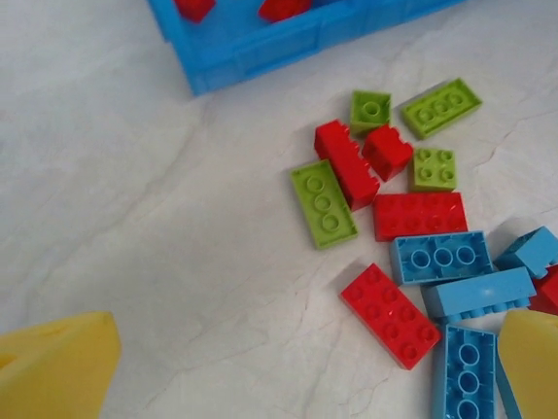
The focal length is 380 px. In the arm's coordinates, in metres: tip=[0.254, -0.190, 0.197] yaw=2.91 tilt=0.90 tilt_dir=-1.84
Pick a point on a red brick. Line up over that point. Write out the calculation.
Red brick: pixel (391, 314)
Where the gripper would land: (297, 353)
Error right in the image: about 0.061 m
Error up in the image: about 0.022 m
Image right, in the arm's axes = (cos(yaw), sin(yaw)) = (cos(2.91), sin(2.91)) = (-0.973, 0.230)
Image up, in the arm's axes = (-sin(yaw), cos(yaw)) = (-0.230, -0.973)
Move = error right * image right + error up * image up = 0.061 * (-0.973, 0.230) + 0.022 * (-0.230, -0.973) = (-0.064, -0.007) m
New position = tip + move = (0.254, -0.190) + (-0.064, -0.007) = (0.190, -0.197) m
Distance to move = sqrt((-0.064)^2 + (-0.007)^2) = 0.064 m
Already lined up (within 0.02 m)? 0.064 >= 0.02, so no
